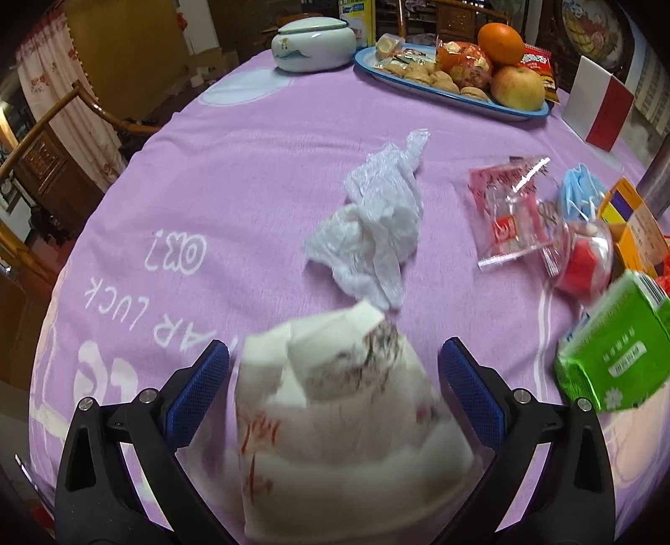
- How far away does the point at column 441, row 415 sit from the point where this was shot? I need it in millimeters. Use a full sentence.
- The point at column 441, row 415 has a depth from the camera of 88mm.
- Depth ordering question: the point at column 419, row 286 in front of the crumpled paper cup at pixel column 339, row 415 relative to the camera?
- No.
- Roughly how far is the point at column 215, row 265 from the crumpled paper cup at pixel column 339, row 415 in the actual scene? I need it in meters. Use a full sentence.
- Between the point at column 215, row 265 and the crumpled paper cup at pixel column 339, row 415, the distance is 0.114m.
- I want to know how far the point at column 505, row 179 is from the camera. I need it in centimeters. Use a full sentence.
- The camera is separated from the point at column 505, row 179 by 11.7cm.
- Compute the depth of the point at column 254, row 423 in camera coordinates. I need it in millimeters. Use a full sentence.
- Measured from the camera, the point at column 254, row 423 is 83mm away.
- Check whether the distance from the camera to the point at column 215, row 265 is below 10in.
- Yes.
